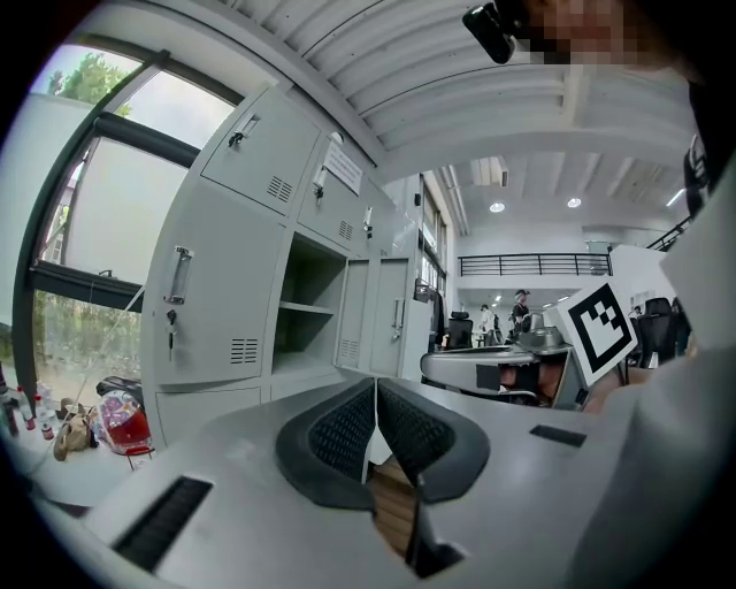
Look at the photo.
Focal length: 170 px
Of point (438, 308) and point (421, 321), the camera is closer to point (421, 321).
When point (388, 417) and point (472, 298) are compared by camera distance, the farther is point (472, 298).
Between point (393, 196) and point (392, 361), the greater distance from the camera belongs to point (393, 196).
